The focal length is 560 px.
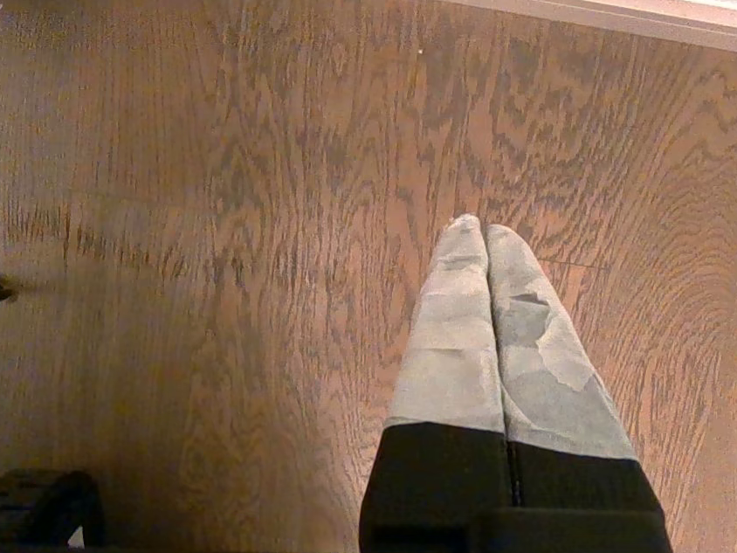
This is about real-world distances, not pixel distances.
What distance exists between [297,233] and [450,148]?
0.551 feet

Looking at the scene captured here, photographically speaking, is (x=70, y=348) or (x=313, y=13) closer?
(x=313, y=13)

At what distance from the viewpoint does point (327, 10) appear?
1.688 ft

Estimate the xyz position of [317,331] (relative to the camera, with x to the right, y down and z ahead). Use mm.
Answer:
(-49, 55, 565)

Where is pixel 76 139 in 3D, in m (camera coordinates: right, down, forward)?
(-0.272, -0.129, 0.552)

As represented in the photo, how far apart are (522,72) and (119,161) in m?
0.390

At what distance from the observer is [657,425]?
21.95 inches

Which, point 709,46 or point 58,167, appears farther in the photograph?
point 58,167

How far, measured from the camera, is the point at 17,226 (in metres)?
0.570

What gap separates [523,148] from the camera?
0.521m

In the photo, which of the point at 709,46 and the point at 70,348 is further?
the point at 70,348

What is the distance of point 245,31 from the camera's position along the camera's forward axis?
524 millimetres

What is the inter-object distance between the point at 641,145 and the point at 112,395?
0.579m

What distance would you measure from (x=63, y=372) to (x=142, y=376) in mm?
79

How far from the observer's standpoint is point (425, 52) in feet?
1.685

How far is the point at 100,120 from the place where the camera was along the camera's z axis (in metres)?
0.548

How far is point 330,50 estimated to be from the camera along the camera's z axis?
520 millimetres

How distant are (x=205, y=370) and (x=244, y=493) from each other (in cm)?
13.6

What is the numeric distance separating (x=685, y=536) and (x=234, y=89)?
25.89 inches

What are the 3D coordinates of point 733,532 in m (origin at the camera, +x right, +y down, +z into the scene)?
(0.401, 0.282, 0.570)

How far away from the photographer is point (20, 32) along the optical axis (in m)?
0.541
